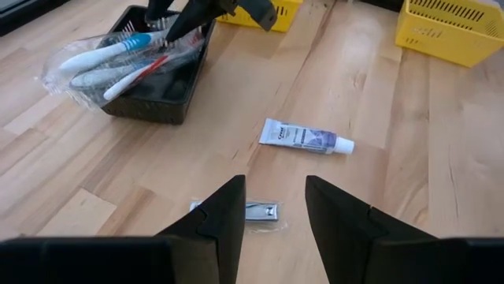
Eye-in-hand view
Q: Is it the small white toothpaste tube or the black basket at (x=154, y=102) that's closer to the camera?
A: the black basket
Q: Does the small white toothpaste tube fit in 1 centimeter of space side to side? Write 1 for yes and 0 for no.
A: 0
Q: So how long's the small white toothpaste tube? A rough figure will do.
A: It measures roughly 10 centimeters.
